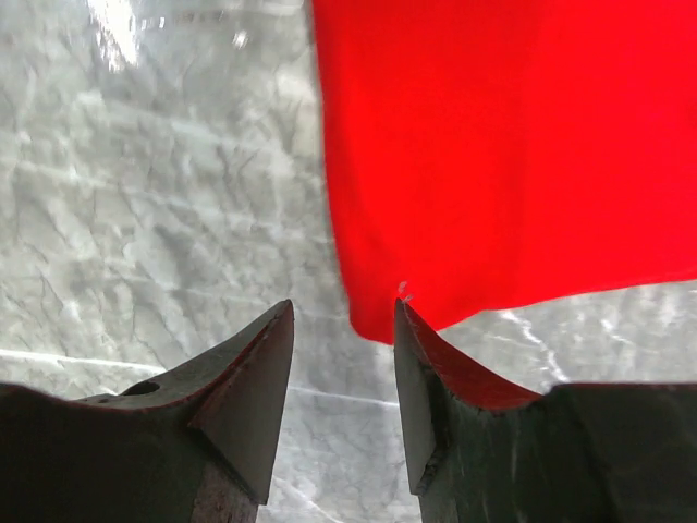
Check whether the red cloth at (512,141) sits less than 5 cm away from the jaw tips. No
